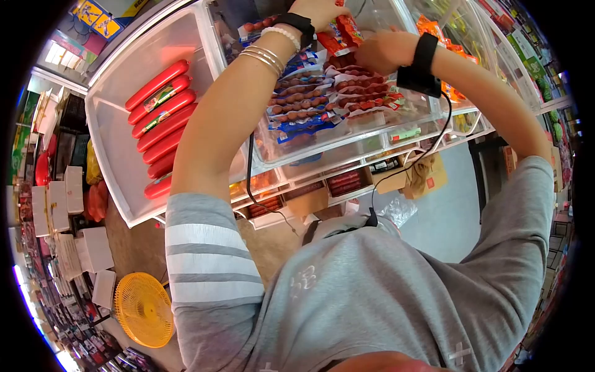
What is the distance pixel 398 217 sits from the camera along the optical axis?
1.310 metres

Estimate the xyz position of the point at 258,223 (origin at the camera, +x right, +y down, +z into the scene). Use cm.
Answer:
(-20.6, 17.4, 102.1)

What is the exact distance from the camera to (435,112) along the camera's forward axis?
236 mm

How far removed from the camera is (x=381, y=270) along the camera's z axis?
0.697 feet

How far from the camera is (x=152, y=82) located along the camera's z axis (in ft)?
0.870

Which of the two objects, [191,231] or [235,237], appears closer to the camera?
[191,231]

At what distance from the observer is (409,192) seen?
1.055 metres

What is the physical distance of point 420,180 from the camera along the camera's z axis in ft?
3.331

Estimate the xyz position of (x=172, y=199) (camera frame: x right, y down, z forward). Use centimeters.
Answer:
(-11.7, 0.7, 15.4)

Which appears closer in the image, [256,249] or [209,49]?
[209,49]

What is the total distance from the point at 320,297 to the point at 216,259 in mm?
135

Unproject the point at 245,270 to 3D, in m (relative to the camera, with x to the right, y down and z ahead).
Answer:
(-0.056, 0.085, 0.190)

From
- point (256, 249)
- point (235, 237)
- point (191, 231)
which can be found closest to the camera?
point (191, 231)

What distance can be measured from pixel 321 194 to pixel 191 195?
79.1cm

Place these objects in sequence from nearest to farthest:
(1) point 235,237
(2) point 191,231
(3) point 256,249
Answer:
(2) point 191,231, (1) point 235,237, (3) point 256,249

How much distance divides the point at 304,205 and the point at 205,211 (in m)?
0.792

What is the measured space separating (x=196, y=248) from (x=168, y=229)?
0.130ft

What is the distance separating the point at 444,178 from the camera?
1.094 m

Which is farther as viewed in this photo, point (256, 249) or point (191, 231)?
point (256, 249)

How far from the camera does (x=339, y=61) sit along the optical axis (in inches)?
11.91

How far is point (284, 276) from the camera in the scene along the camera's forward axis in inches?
9.87

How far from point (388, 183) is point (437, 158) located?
1.763ft

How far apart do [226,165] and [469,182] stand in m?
1.860
